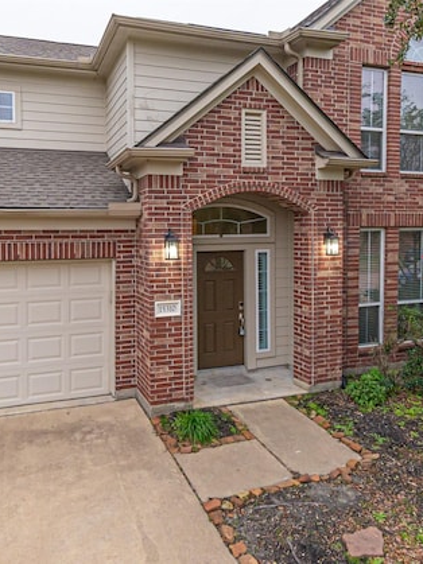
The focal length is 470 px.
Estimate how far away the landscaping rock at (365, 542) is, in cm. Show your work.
Edge pixels: (342, 541), (384, 541)
Real size ≈ 33.6 cm
Size in pixels = 384 - 342 = 42 px
Depth = focal length * real size / size in pixels = 470 * 33.6 / 42 = 376.0 cm
